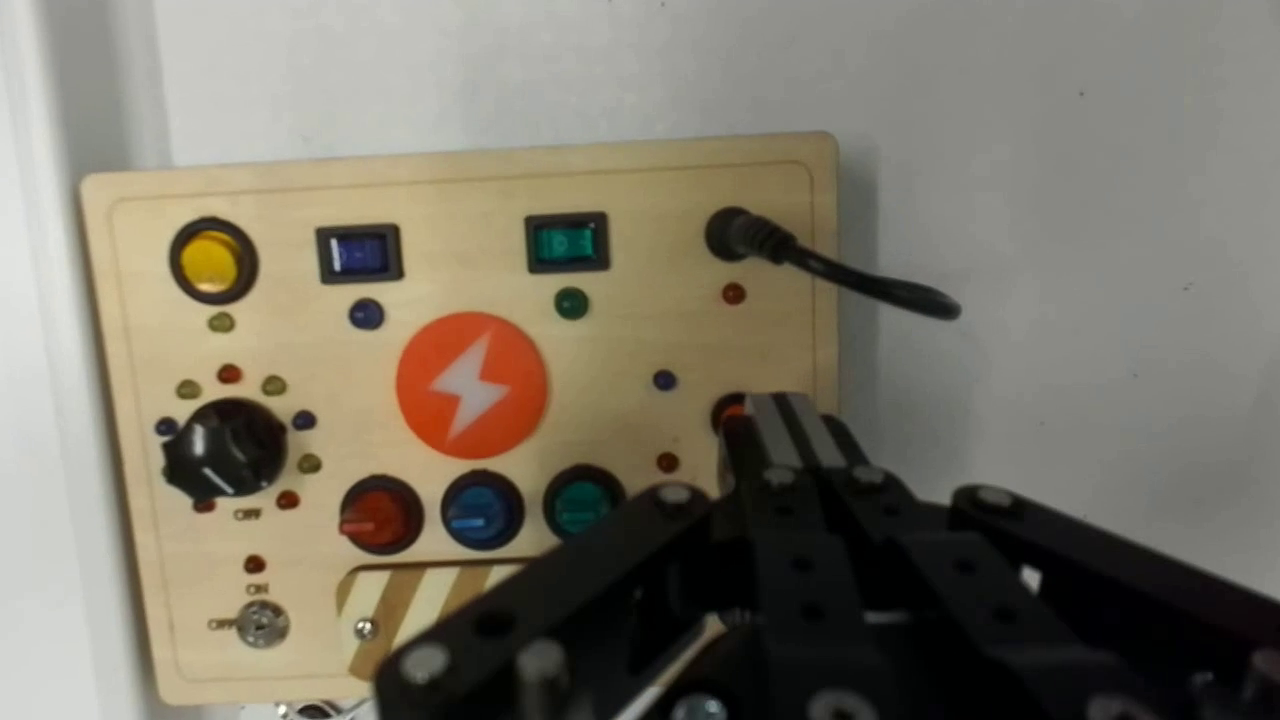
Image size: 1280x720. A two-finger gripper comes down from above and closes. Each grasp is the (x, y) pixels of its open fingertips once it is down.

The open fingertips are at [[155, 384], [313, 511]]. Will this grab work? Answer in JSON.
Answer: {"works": true}

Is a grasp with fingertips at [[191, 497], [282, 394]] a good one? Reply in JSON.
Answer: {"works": true}

